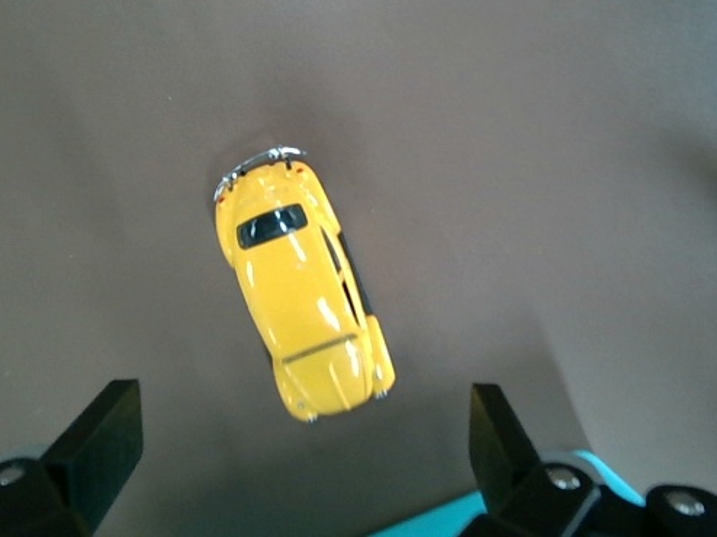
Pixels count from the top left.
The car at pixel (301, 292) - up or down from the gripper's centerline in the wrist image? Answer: Up.
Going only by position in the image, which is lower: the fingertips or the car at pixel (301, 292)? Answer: The fingertips.
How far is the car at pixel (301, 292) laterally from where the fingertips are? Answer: 0.6 centimetres left.
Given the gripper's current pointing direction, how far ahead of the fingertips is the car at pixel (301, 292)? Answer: 4.9 centimetres.
